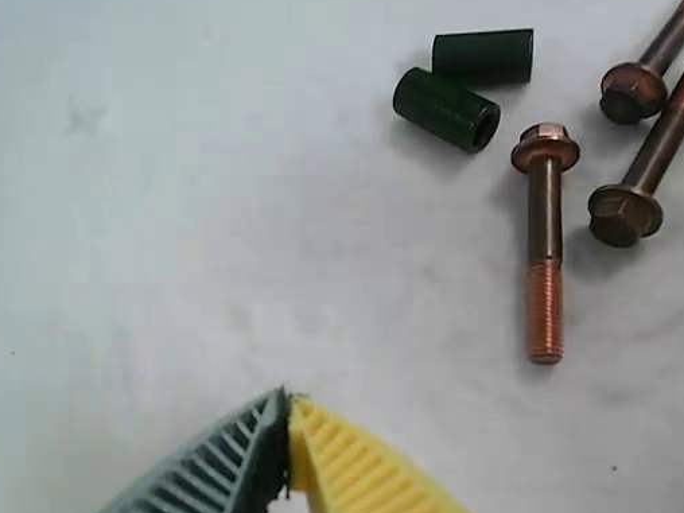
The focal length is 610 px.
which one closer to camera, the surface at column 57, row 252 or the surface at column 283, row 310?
The surface at column 283, row 310
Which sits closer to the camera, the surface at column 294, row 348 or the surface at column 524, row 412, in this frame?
The surface at column 524, row 412
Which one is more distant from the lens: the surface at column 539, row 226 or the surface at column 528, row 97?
The surface at column 528, row 97
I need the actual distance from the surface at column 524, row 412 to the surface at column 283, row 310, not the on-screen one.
Approximately 81 mm
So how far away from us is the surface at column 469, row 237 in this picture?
Approximately 194 mm
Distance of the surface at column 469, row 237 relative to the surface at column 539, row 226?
Approximately 22 mm
